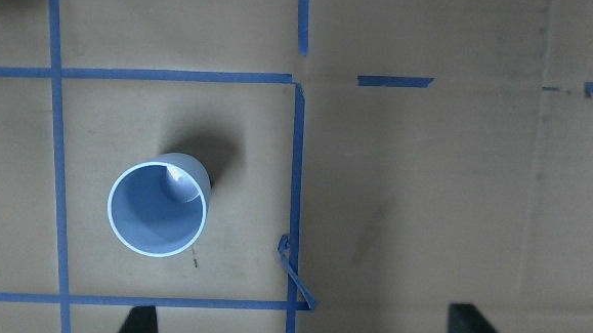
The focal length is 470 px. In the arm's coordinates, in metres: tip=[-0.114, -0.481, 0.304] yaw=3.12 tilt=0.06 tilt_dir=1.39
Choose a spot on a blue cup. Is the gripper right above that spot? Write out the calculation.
Blue cup: at (159, 198)
Where the gripper would land: (283, 145)
Gap right in the picture: about -0.124 m
Gap up in the picture: about -0.050 m
Picture right, in the arm's axes = (cos(yaw), sin(yaw)) = (cos(3.12), sin(3.12)) = (-1.000, 0.022)
Picture up, in the arm's axes = (-sin(yaw), cos(yaw)) = (-0.022, -1.000)
Move = gap right * picture right + gap up * picture up = -0.124 * (-1.000, 0.022) + (-0.050) * (-0.022, -1.000) = (0.125, 0.047) m
Target = tip + move = (-0.114, -0.481) + (0.125, 0.047) = (0.011, -0.434) m
Length of the move = sqrt(0.125^2 + 0.047^2) = 0.134 m
Lined up (within 0.02 m)? 0.134 >= 0.02, so no
